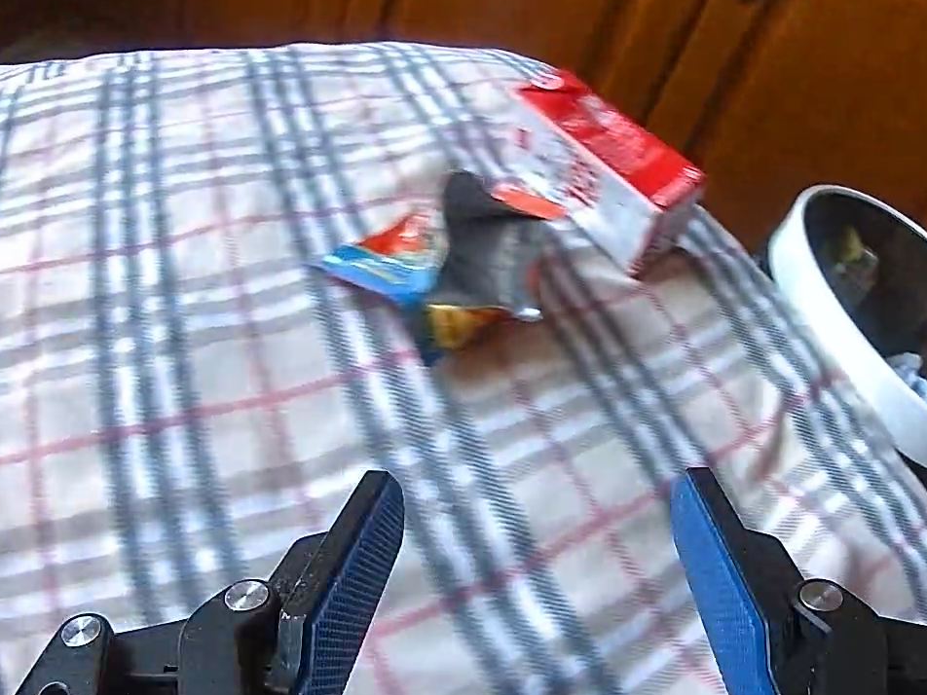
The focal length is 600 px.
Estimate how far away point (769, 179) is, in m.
0.700
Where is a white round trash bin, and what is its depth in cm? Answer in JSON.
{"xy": [920, 310], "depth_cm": 37.8}
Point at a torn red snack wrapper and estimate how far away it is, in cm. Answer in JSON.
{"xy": [455, 262], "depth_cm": 19.3}
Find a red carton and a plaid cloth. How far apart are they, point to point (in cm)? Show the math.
Red carton: at (622, 187), depth ≈ 22.2 cm
Plaid cloth: at (76, 371), depth ≈ 14.5 cm
Gap across the image ≈ 18.6 cm
Depth gap = 22.2 - 14.5 = 7.7 cm
Distance = √(gap across the image² + depth gap²) = √(18.6² + 7.7²) = 20.1 cm
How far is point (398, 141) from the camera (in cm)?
26.3
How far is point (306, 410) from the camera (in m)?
0.169
